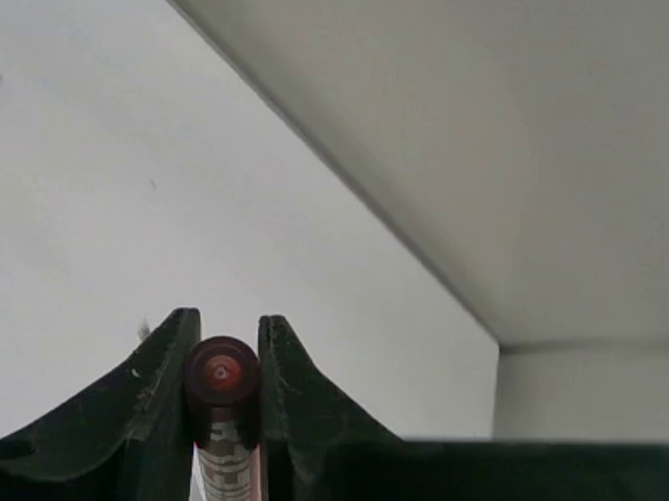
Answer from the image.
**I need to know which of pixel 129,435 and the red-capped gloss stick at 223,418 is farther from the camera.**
red-capped gloss stick at 223,418

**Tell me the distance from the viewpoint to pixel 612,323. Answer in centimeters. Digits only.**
96.3

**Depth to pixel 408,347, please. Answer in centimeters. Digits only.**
78.9

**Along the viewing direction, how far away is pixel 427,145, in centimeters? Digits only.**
69.8

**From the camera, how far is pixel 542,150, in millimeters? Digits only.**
680

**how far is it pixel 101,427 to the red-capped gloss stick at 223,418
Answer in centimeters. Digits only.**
3.3

